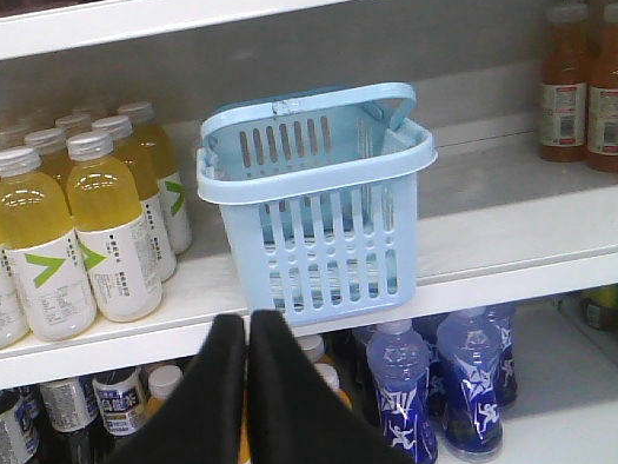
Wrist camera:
Edge to edge, how wide is the basket near (325,244)? Report lengths in centimetres. Leave out the unit.

15.8

So how far away from us is the basket near (325,244) in this picture? Report lengths in centimetres. Leave out the unit.

47.9

